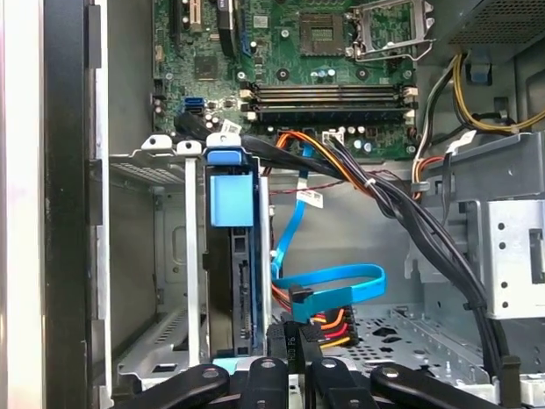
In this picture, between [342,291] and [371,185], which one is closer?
[342,291]

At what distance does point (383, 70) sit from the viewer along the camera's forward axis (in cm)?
32.9

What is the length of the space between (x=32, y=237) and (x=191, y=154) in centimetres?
24.5

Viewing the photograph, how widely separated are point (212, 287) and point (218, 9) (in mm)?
202

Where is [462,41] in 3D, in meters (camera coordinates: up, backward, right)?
(0.140, -0.299, 0.164)

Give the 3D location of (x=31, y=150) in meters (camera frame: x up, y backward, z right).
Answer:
(0.052, -0.330, -0.232)

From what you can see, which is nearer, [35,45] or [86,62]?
[86,62]

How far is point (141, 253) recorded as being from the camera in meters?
0.284

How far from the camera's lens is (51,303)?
0.510 ft

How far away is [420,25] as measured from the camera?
30.8 cm

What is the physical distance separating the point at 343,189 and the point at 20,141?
12.41 inches

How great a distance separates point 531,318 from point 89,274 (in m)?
0.232

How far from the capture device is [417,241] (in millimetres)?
225

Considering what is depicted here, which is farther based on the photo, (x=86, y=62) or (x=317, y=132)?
(x=317, y=132)

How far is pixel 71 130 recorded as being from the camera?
0.160 metres

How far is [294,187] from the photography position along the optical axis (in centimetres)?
31.1

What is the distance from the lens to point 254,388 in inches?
3.78
